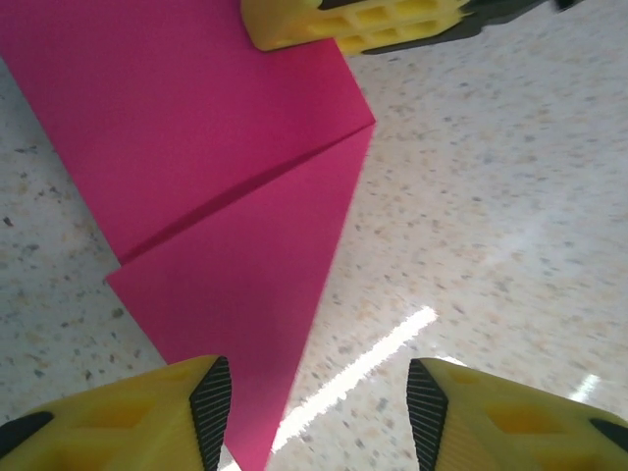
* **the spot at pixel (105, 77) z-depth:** 121 millimeters.
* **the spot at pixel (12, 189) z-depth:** 132 millimeters.
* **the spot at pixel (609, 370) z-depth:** 194 millimeters.
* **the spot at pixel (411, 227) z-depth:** 172 millimeters.
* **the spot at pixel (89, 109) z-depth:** 120 millimeters.
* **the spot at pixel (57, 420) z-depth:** 61 millimeters.
